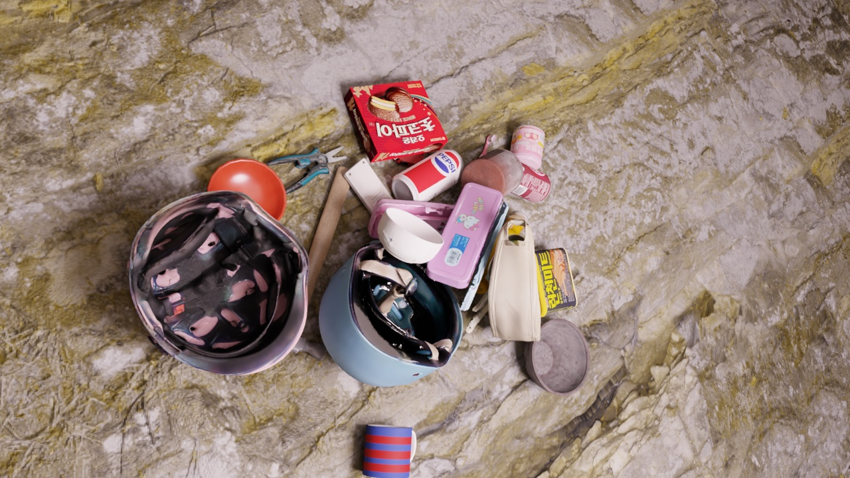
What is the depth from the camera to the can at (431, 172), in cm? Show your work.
Opposite edges: (394, 197), (461, 157)
Physical size across the view ≈ 14.3 cm
Size in pixels = √((461 − 394)² + (197 − 157)²) = 78 px
Focal length ≈ 610 px
Distance from the camera = focal length × physical size / size in pixels = 610 × 14.3 / 78 = 111.8 cm
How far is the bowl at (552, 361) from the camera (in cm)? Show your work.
Opposite edges: (559, 318), (559, 395)
Physical size across the view ≈ 14.9 cm
Size in pixels = 395 − 318 = 77 px
Distance from the camera = focal length × physical size / size in pixels = 610 × 14.9 / 77 = 118.0 cm
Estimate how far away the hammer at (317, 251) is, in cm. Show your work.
Opposite edges: (338, 166), (309, 354)
Physical size across the view ≈ 31.5 cm
Size in pixels = √((338 − 309)² + (354 − 166)²) = 190 px
Distance from the camera = focal length × physical size / size in pixels = 610 × 31.5 / 190 = 101.1 cm
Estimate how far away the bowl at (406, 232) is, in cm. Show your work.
Opposite edges: (379, 221), (436, 255)
Physical size across the view ≈ 10.3 cm
Size in pixels = √((436 − 379)² + (255 − 221)²) = 66 px
Distance from the camera = focal length × physical size / size in pixels = 610 × 10.3 / 66 = 95.2 cm
